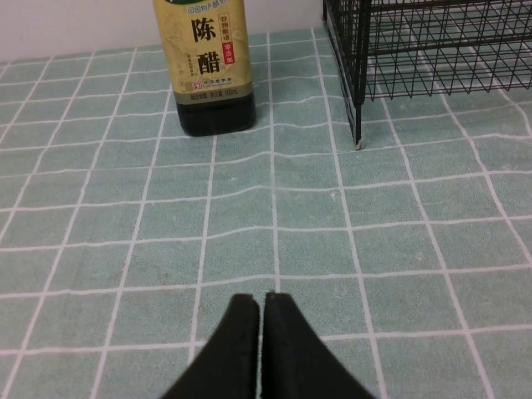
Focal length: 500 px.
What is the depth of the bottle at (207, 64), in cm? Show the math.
Physical span ≈ 5.9 cm
Opposite edges: (168, 69), (249, 60)
Apparent span = √((249 − 168)² + (69 − 60)²) = 81 px
Distance from the camera = focal length × physical span / apparent span = 500 × 5.9 / 81 = 36.4 cm
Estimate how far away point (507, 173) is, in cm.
33.7
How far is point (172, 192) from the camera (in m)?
0.353
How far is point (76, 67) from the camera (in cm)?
53.3
